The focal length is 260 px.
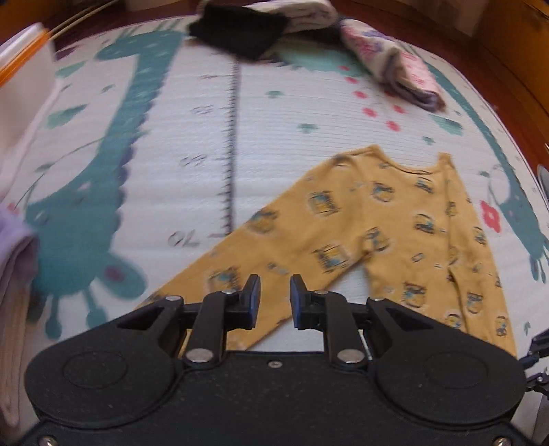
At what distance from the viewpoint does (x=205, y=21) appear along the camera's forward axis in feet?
1.409

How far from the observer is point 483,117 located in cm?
49.2

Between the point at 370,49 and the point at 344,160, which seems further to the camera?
the point at 370,49

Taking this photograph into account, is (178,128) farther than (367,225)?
Yes

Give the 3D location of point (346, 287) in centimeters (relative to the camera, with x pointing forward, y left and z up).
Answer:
(24.1, -7.0, -6.5)

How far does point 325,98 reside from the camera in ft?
1.267

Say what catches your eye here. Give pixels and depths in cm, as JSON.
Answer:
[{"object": "yellow shirt", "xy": [377, 226], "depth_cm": 27.4}]

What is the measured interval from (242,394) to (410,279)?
0.836ft

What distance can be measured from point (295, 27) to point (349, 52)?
143 millimetres

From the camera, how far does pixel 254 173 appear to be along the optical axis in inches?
11.52

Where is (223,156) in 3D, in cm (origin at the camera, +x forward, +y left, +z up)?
(30.1, 6.4, 8.0)

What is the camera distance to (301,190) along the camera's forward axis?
284 millimetres

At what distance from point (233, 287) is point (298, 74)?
0.391 metres

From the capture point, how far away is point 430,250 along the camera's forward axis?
0.267m

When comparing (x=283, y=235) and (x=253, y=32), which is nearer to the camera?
(x=283, y=235)

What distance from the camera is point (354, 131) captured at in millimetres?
353

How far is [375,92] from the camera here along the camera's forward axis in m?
0.422

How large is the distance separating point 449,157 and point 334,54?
1.146 feet
